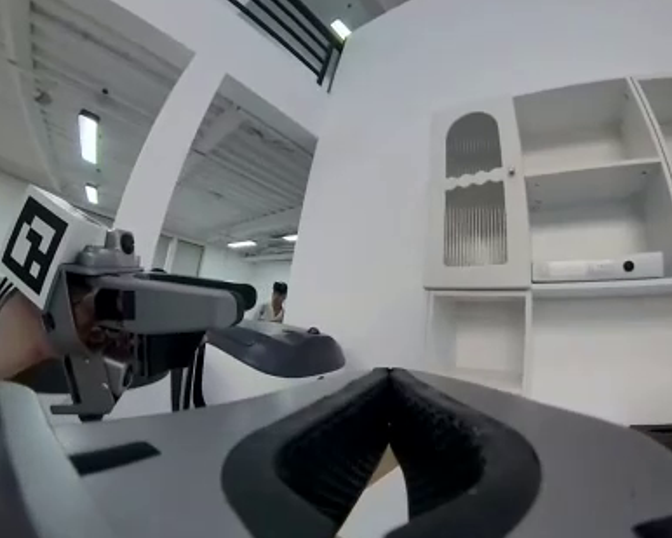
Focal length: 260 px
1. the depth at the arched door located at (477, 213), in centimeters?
Approximately 64.8 cm.
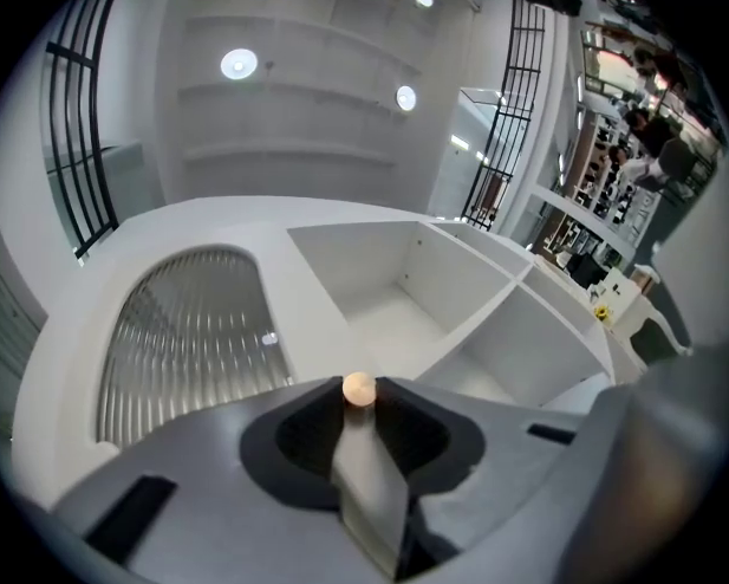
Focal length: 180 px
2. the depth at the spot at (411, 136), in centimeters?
Approximately 394.3 cm.
